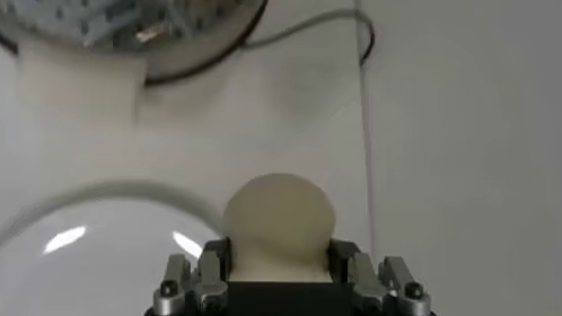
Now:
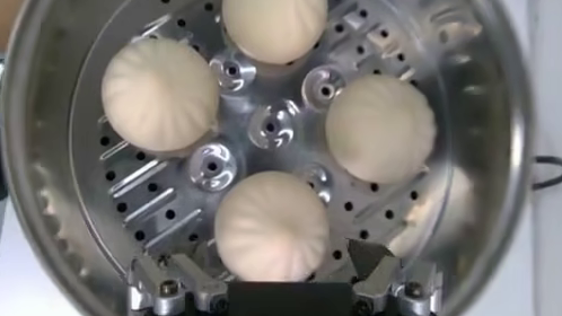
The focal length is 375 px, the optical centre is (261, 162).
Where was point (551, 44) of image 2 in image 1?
out of view
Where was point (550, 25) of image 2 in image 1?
out of view
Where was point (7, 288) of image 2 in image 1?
out of view
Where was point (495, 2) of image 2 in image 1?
out of view
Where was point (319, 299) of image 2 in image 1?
on the gripper
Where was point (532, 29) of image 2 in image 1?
out of view
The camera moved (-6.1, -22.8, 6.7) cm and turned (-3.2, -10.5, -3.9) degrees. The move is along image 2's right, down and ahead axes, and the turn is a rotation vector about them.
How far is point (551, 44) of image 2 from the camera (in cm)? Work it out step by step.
Match in image 1: out of view, so can't triangulate
Depth by eye ≈ 45.8 cm
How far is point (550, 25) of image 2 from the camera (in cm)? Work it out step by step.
Match in image 1: out of view, so can't triangulate
Depth by eye ≈ 46.3 cm
